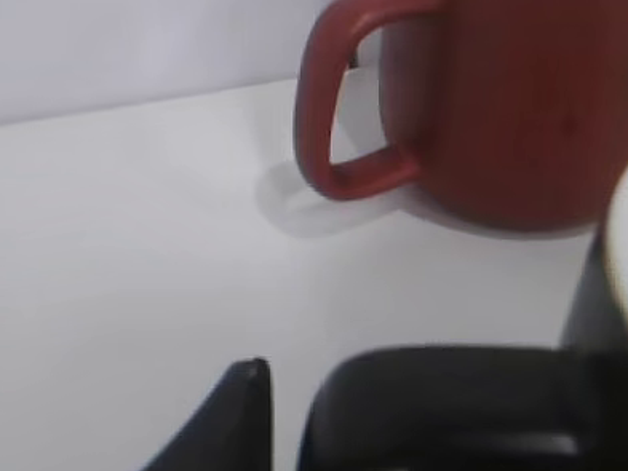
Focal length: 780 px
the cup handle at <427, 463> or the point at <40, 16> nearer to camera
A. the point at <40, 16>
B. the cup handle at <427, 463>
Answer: B
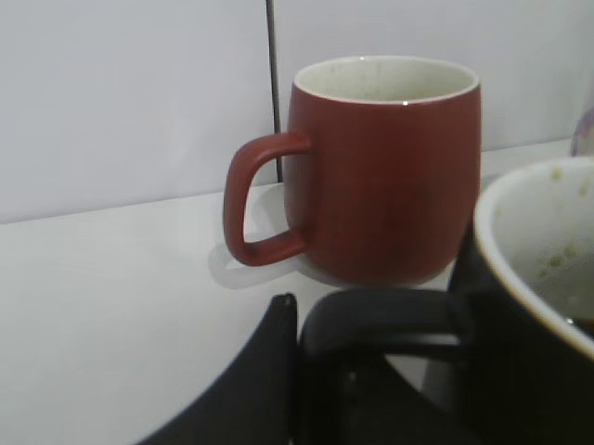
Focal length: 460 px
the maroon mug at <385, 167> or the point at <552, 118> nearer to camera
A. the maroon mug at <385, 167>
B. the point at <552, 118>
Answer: A
